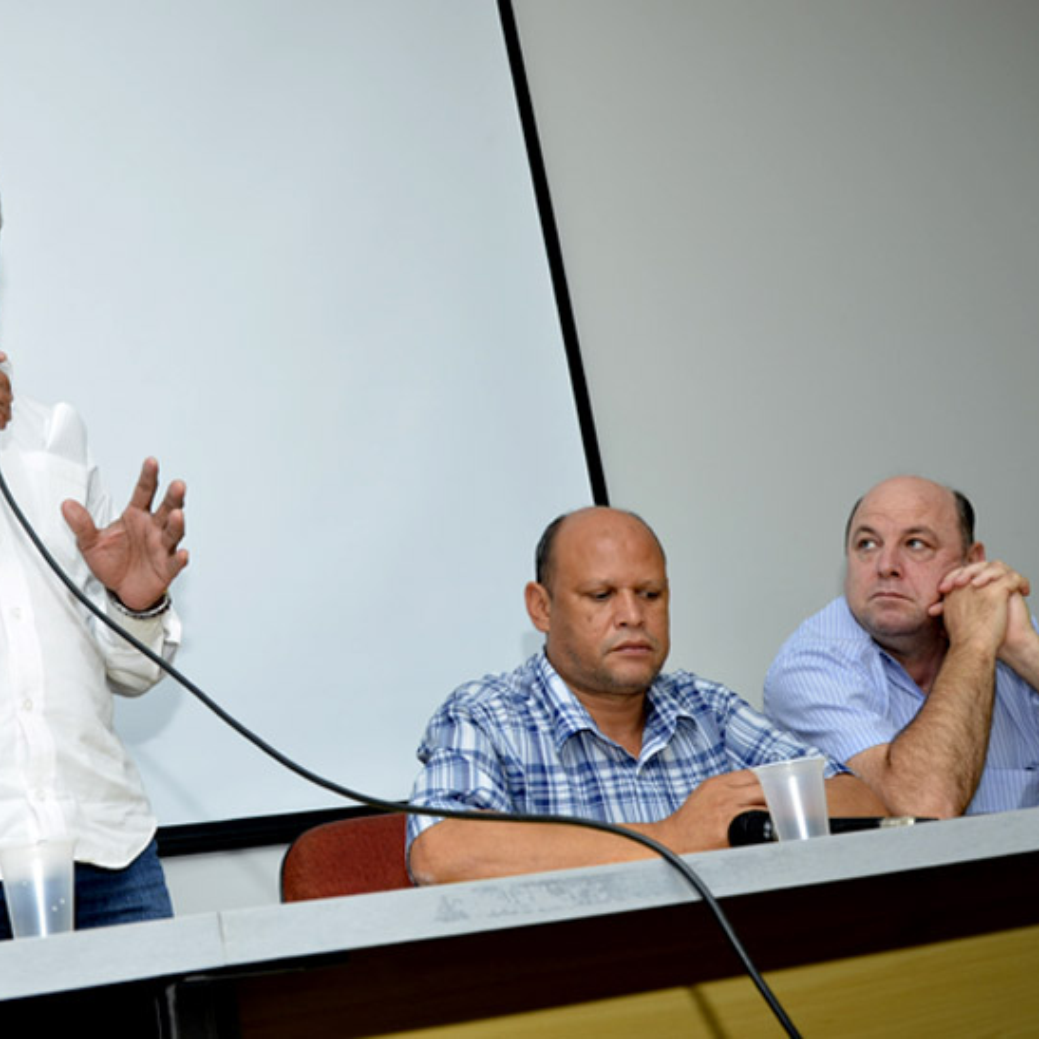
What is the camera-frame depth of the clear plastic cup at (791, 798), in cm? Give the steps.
Edges: (789, 759), (805, 840)
True span across the line of sight ~ 7.0 cm
Span in the image = sqrt((805 - 789)**2 + (840 - 759)**2) = 83 px
Focal length ~ 1510 px
Distance from the camera = focal length * true span / span in the image = 1510 * 7.0 / 83 = 127.3 cm
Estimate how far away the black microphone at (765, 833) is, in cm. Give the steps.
Edges: (728, 842), (927, 817)
True span across the line of sight ~ 17.8 cm
Span in the image = sqrt((927 - 728)**2 + (842 - 817)**2) = 201 px
Distance from the camera = focal length * true span / span in the image = 1510 * 17.8 / 201 = 133.7 cm
